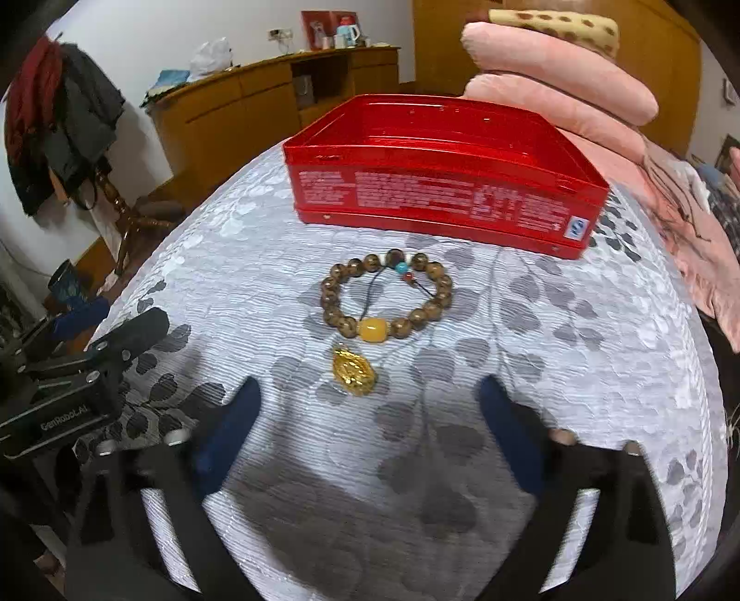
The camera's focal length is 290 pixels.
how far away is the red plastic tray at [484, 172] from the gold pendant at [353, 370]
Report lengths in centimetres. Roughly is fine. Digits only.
14
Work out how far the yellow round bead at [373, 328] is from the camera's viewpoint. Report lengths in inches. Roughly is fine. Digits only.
6
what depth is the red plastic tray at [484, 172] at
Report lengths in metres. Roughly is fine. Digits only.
0.15
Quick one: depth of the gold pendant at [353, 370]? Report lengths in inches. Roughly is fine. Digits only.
5
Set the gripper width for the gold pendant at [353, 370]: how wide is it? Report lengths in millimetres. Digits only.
17
